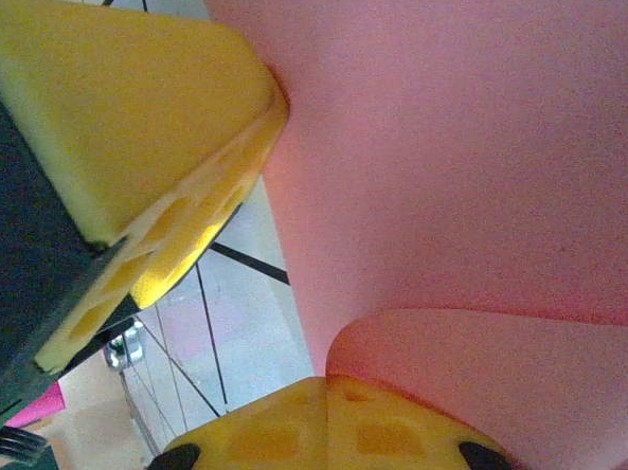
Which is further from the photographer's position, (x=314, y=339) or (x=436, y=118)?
(x=314, y=339)

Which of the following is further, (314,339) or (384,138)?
(314,339)

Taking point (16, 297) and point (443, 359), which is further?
point (443, 359)

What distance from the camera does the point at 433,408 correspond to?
0.079m

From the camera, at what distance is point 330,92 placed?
8.1 centimetres

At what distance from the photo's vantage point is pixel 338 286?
0.095 metres

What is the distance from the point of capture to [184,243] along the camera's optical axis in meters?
0.098

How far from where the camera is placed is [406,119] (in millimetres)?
68

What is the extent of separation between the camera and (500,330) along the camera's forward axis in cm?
6.3

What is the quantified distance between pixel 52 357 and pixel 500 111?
0.251 ft

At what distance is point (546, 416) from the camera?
6.0 centimetres

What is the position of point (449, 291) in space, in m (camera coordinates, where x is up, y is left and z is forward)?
(-0.009, -0.023, 0.069)

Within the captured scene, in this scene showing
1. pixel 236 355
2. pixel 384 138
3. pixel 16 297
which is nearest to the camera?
pixel 16 297

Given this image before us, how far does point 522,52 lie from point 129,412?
74.7cm

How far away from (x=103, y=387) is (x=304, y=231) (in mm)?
653

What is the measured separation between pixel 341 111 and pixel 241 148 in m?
0.021

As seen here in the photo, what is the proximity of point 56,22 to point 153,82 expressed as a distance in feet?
0.042

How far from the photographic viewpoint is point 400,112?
0.225 ft

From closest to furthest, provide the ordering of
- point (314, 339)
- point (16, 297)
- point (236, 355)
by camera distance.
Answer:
point (16, 297)
point (314, 339)
point (236, 355)

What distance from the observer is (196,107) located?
0.067 m

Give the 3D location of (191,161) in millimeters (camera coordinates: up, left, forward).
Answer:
(11, 19, 64)

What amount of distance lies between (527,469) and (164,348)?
262 mm

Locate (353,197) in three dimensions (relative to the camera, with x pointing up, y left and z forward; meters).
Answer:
(0.007, -0.008, 0.084)
